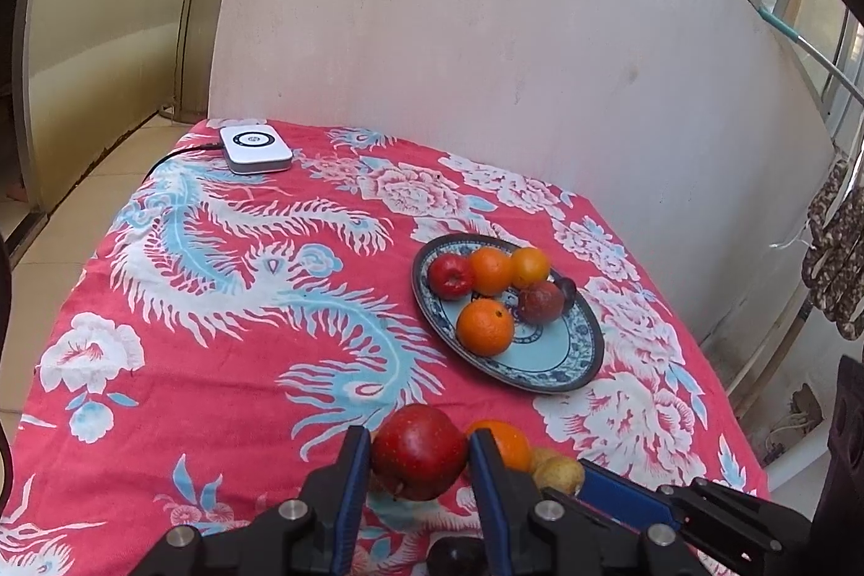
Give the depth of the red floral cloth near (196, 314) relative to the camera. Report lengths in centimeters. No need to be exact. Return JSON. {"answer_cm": 19}
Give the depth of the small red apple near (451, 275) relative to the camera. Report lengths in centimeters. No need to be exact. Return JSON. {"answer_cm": 23}
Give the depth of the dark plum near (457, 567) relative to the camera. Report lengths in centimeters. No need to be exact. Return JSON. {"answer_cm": 12}
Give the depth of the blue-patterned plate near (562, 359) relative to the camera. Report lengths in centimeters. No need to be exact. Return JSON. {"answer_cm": 25}
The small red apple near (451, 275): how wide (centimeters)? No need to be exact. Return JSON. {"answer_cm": 3}
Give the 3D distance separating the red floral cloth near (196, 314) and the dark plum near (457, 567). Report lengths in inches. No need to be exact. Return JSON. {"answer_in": 7}
